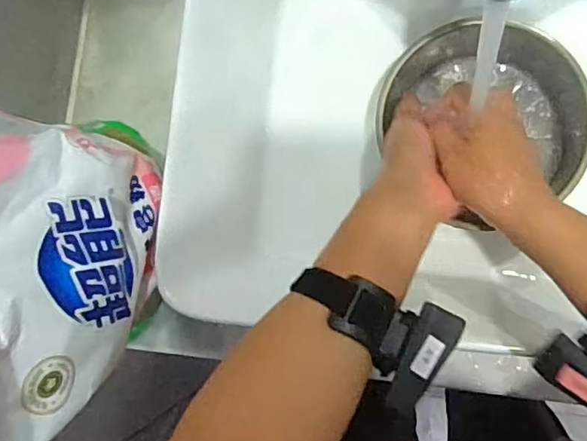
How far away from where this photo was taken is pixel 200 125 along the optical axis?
495 millimetres

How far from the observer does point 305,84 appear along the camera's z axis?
1.881ft

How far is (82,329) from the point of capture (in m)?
0.42

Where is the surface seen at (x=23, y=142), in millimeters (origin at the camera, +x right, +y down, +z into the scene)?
(-169, -52, 390)

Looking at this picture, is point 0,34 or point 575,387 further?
point 0,34

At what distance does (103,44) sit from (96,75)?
36 millimetres

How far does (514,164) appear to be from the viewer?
0.37m

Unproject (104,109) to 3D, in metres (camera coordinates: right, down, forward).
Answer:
(-0.196, -0.120, 0.633)

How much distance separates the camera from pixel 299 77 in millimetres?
568

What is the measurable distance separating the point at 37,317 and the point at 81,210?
75 mm

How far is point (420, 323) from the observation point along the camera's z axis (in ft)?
1.17

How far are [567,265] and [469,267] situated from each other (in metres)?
0.18

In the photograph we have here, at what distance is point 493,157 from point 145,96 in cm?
40.3

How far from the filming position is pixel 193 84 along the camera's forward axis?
1.596 ft

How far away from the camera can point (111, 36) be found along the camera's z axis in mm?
643

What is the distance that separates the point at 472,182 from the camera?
1.238 feet

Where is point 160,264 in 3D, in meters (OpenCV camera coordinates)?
(-0.100, 0.033, 0.469)

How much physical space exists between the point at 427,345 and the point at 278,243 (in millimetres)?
262

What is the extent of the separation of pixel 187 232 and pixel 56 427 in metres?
0.16
